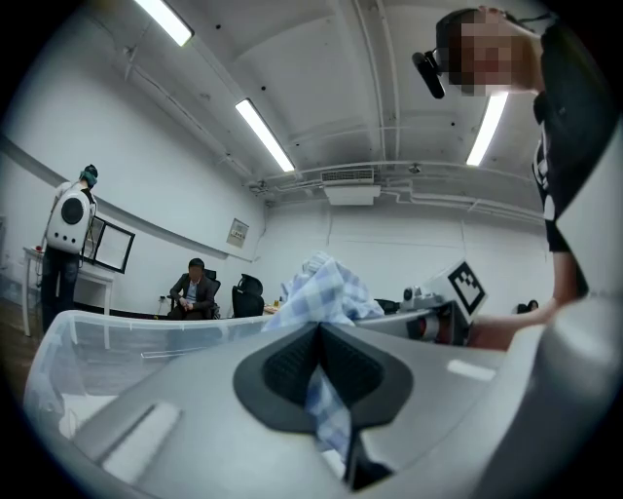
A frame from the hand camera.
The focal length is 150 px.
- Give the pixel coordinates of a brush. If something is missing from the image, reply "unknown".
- unknown
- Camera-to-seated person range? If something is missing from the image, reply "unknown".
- 4.8ft
